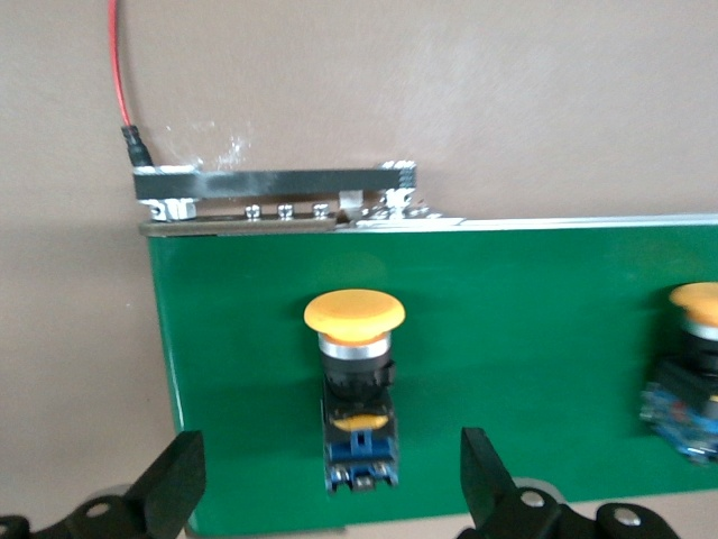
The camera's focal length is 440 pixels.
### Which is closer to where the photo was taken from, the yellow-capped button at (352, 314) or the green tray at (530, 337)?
The yellow-capped button, I think.

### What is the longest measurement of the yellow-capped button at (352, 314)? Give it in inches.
I'd say 1.6 in.

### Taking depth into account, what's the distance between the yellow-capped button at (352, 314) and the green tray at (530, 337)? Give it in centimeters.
Roughly 8.9 cm in a straight line.

